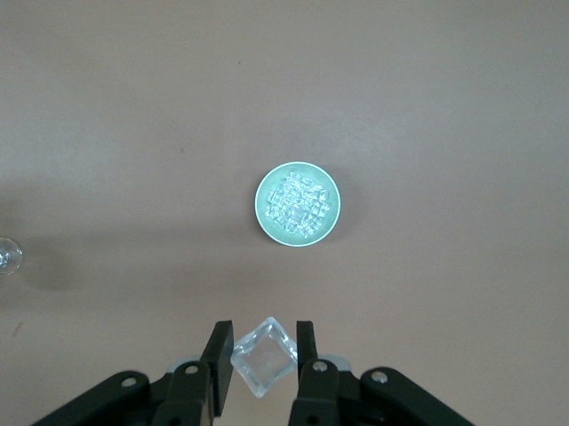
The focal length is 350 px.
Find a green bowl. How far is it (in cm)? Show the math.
Position in the image: (261, 213)
Opposite edges: (254, 204), (340, 204)
Span in the image = 340 - 254 = 86 px
True span: about 13.9 cm
Distance from the camera = focal length * true span / span in the image = 350 * 13.9 / 86 = 56.6 cm
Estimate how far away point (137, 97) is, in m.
0.580
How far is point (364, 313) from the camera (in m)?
0.617
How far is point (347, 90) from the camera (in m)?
0.571
